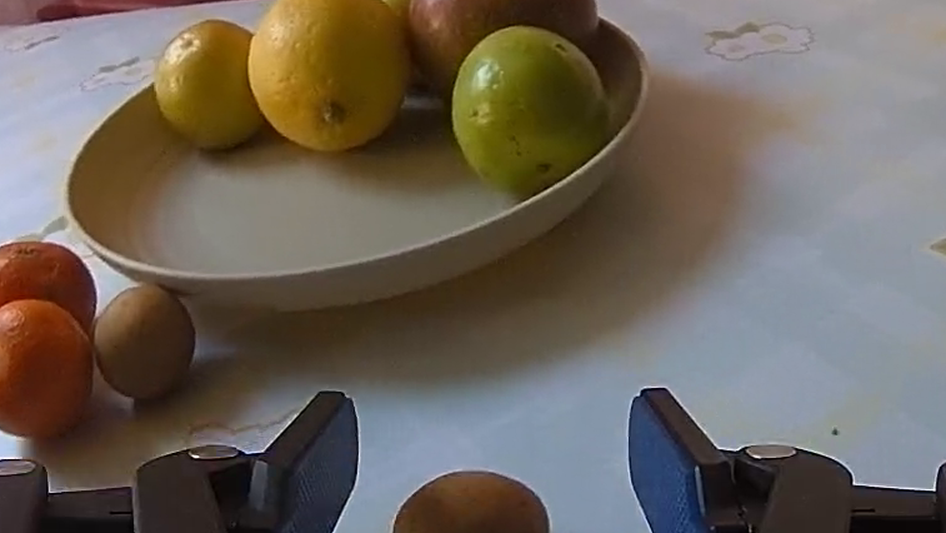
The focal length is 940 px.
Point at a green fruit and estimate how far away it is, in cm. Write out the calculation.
Location: (531, 108)
Edges: (462, 153), (590, 61)
Apparent span = √((590 - 462)² + (153 - 61)²) = 158 px
True span ≈ 4.5 cm
Distance = focal length · true span / apparent span = 940 · 4.5 / 158 = 26.8 cm
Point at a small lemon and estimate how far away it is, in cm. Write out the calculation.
Location: (209, 83)
Edges: (196, 23), (216, 150)
Apparent span = √((216 - 196)² + (150 - 23)²) = 129 px
True span ≈ 4.7 cm
Distance = focal length · true span / apparent span = 940 · 4.7 / 129 = 34.2 cm
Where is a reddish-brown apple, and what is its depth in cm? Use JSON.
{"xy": [502, 11], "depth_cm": 29.1}
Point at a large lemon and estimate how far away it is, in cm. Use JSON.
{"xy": [328, 64], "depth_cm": 28.9}
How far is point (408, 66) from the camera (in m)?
0.309
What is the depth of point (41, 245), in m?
0.248
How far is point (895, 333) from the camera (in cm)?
20.9
